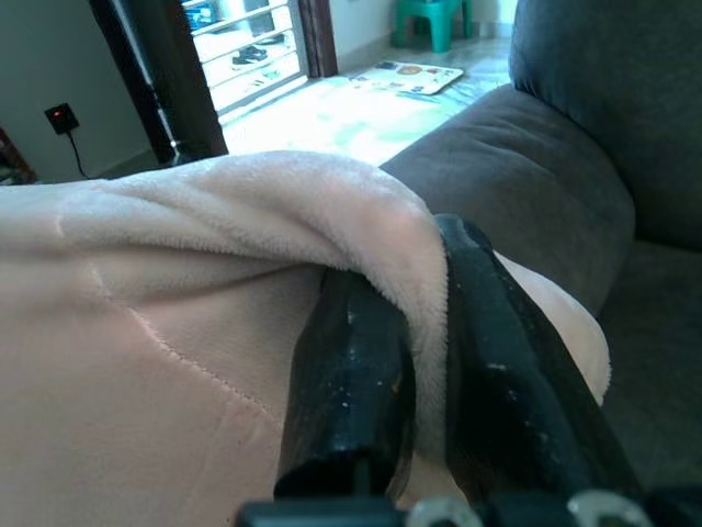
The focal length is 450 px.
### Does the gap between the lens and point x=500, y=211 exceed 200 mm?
yes

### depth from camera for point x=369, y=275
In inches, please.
Depth: 2.5 in.

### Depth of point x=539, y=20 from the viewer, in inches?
I'd say 22.4 in.

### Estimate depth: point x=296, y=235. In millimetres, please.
Its depth is about 73 mm.

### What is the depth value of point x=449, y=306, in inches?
It's about 2.4 in away.

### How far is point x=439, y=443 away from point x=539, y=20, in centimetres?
approx 64.2 cm

